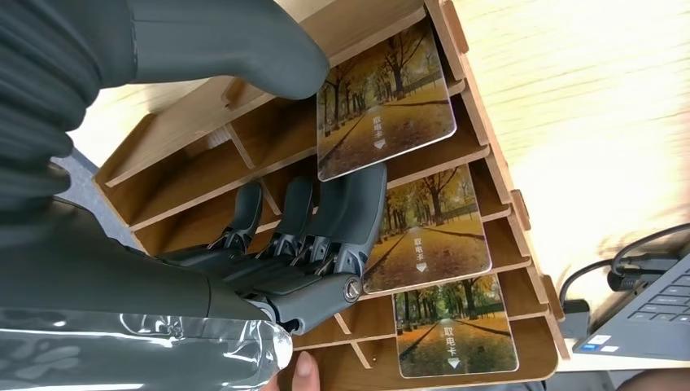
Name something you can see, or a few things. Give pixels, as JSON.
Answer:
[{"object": "wooden card rack", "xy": [487, 155]}]

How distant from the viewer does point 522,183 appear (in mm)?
293
